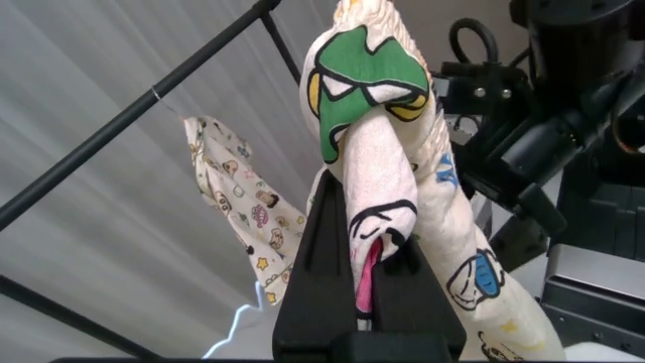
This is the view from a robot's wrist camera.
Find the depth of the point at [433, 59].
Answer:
174.0 cm
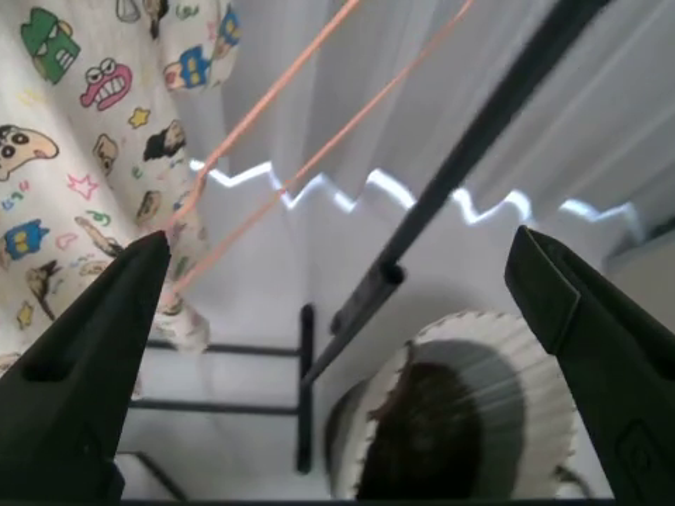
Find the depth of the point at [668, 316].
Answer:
128.4 cm
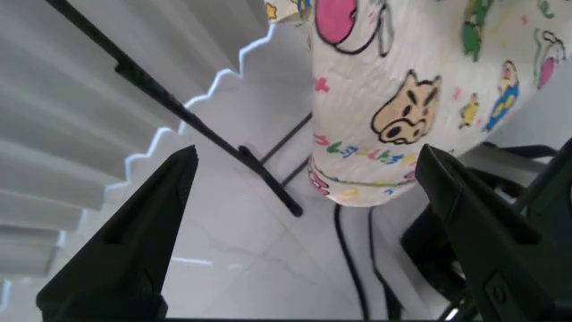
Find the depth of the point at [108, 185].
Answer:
135.8 cm
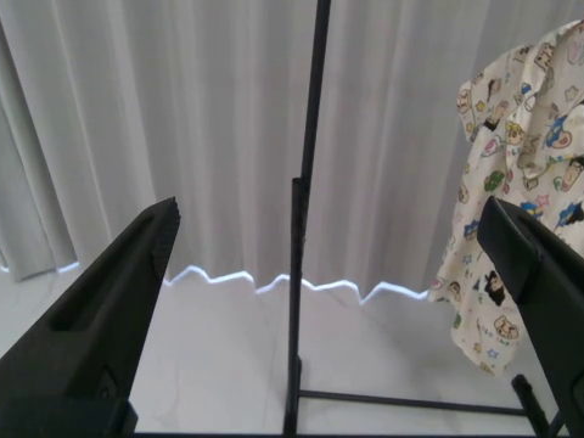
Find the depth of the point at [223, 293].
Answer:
149.0 cm
